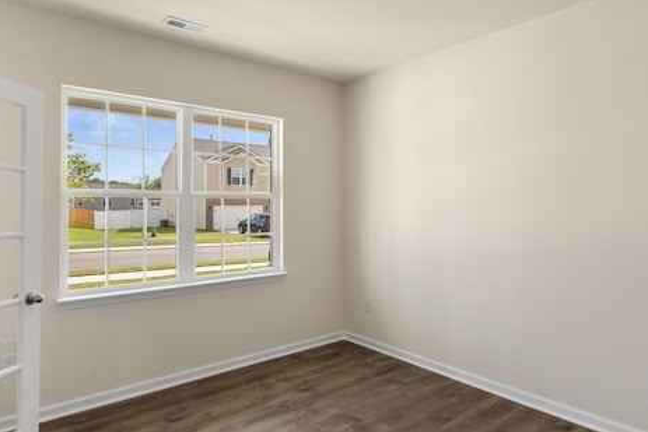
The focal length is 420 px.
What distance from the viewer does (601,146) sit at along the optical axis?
2.64m

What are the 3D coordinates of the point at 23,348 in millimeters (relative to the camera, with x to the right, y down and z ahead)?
(-1580, 699, 2249)

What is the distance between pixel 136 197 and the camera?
10.9ft

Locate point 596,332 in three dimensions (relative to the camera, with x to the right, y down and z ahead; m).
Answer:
(1.75, 0.74, 2.67)

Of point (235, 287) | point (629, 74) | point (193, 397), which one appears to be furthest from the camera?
point (235, 287)

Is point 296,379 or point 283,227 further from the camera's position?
point 283,227

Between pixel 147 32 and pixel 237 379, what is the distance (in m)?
2.81

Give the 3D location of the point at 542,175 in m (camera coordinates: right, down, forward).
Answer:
(1.53, -0.28, 2.93)

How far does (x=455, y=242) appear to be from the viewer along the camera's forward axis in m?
3.50

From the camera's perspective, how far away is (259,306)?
3902 mm

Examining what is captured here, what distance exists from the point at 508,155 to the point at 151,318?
2.98m

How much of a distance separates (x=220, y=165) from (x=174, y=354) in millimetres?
1636

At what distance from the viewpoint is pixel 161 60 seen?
333cm

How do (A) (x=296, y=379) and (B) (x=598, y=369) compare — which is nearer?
(B) (x=598, y=369)

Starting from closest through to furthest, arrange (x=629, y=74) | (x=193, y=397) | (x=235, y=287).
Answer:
(x=629, y=74) → (x=193, y=397) → (x=235, y=287)

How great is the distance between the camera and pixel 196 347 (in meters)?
3.51

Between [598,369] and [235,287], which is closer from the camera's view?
[598,369]

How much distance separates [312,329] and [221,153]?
1955mm

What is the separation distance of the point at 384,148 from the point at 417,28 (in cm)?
123

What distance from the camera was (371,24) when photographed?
10.1ft

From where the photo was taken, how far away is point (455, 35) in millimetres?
3261

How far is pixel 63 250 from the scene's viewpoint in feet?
9.70

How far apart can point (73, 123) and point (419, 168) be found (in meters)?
2.75
